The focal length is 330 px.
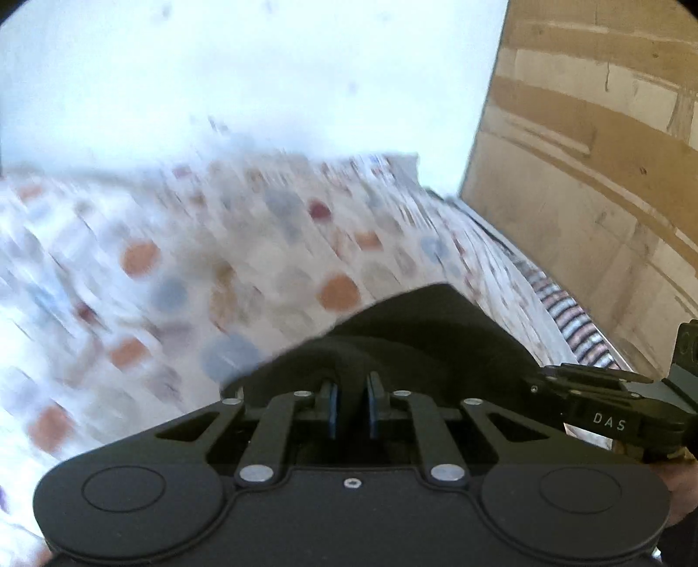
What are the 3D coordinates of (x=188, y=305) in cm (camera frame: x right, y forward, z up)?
(-22.0, 39.8, -0.5)

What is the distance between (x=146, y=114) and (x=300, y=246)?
105.3 cm

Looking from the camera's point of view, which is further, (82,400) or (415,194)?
(415,194)

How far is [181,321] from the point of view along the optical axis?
0.385 m

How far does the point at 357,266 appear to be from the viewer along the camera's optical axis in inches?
19.38

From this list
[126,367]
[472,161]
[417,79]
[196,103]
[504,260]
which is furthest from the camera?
[472,161]

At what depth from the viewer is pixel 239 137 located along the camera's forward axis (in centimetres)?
110.4

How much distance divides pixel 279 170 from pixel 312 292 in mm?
283

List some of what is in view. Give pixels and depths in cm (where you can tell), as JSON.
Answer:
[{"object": "small black garment", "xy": [419, 336]}, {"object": "brown tiled floor", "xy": [589, 153], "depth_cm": 77.1}, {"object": "polka-dot sheet", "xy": [144, 271], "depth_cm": 37.2}]

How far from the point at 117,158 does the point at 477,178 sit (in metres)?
1.583

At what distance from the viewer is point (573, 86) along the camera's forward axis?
75.6 centimetres

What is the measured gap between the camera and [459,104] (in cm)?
121.0

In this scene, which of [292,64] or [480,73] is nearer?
[292,64]

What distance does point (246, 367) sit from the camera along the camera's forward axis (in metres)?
0.356

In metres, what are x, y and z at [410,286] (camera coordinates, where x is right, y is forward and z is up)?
(0.091, 0.522, 0.024)

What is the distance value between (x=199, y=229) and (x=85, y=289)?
7.62 inches

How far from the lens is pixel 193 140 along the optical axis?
1.052 meters

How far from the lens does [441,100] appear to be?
1.186m
